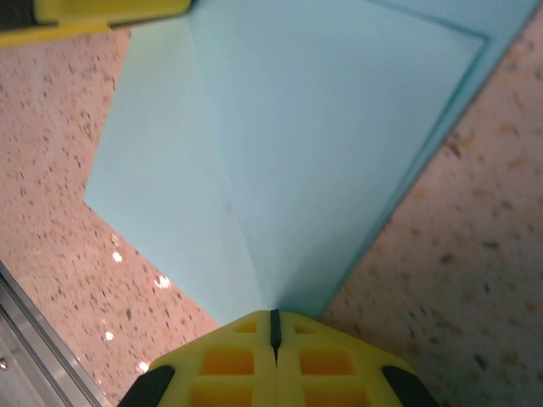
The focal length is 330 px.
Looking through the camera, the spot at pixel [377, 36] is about 6.6 cm away.
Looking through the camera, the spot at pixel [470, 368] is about 6.9 cm away.
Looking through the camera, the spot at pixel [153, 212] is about 11.7 cm away.
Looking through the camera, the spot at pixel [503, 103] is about 5.7 cm away.
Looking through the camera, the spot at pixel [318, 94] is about 7.6 cm away.
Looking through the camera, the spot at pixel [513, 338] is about 6.3 cm away.
